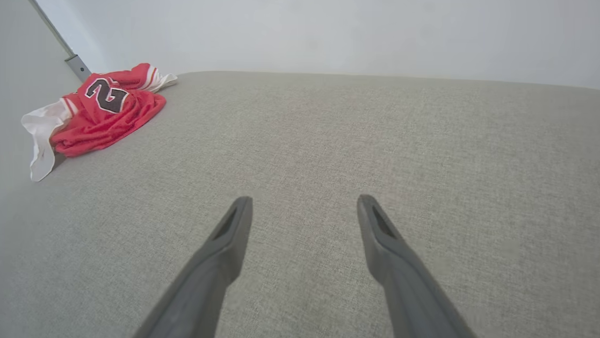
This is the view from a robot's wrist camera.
Query: Could you estimate how far the surface at column 138, row 303 is from the camera in cm? Number only.
Result: 20.0
Query: Less than 30cm between the lens and the surface at column 321, row 215? Answer yes or no.
Result: Yes.
Query: the surface at column 281, row 122 or the surface at column 297, row 285 nearer to camera
Result: surface at column 297, row 285
Query: Is the surface at column 346, row 286 located more distant from the camera compared to the surface at column 380, row 236? Answer yes or no.
Result: Yes.
Query: At what distance from the camera does the surface at column 563, row 252 appear in cm? Number only.
Result: 14.5
Query: What distance is there between the surface at column 297, row 285 and the surface at column 346, row 286 in cm? Number only.
Result: 3.4
